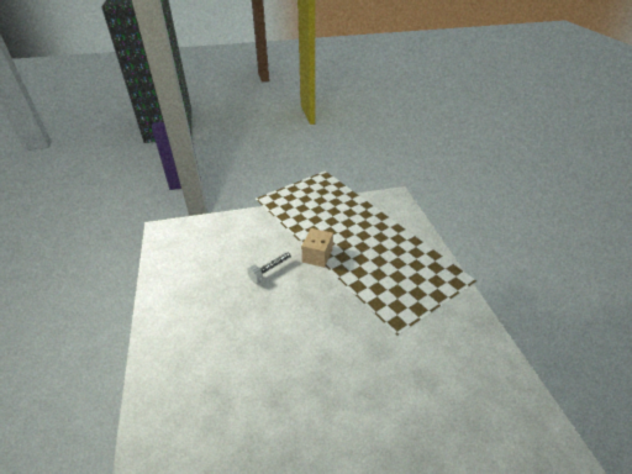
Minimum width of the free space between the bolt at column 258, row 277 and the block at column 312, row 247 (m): 0.02 metres
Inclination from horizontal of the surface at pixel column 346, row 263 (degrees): 0°
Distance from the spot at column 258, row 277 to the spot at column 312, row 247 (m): 0.13 metres
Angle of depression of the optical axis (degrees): 41°
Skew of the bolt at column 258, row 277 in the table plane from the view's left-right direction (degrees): 41°
